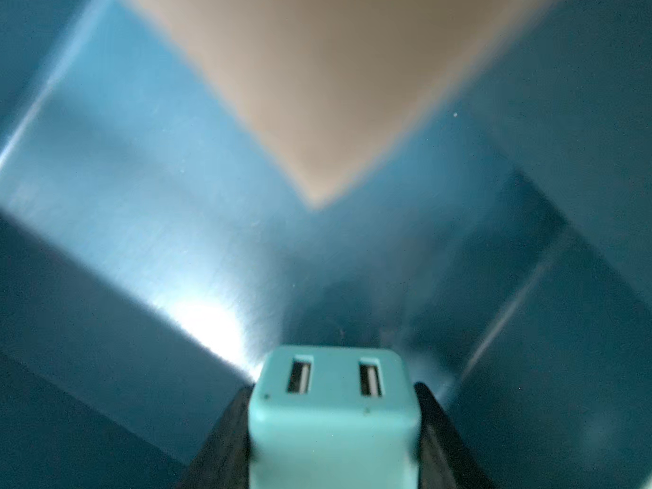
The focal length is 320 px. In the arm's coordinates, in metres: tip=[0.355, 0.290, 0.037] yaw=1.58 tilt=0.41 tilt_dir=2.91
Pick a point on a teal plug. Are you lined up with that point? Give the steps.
Teal plug: pixel (333, 401)
Spot straight below the gripper: (333, 397)
Gap right in the picture ≈ -0.002 m
Gap up in the picture ≈ 0.014 m
Picture right, in the arm's axes = (cos(yaw), sin(yaw)) = (cos(1.58), sin(1.58)) = (-0.009, 1.000)
Picture up, in the arm's axes = (-sin(yaw), cos(yaw)) = (-1.000, -0.009)
Move = gap right · picture right + gap up · picture up = -0.002 · (-0.009, 1.000) + 0.014 · (-1.000, -0.009) = (-0.014, -0.002) m
New position = tip + move = (0.355, 0.290) + (-0.014, -0.002) = (0.341, 0.288) m
Length of the move = √((-0.014)² + (-0.002)²) = 0.014 m
Lined up (within 0.02 m)? 0.014 < 0.02, so yes
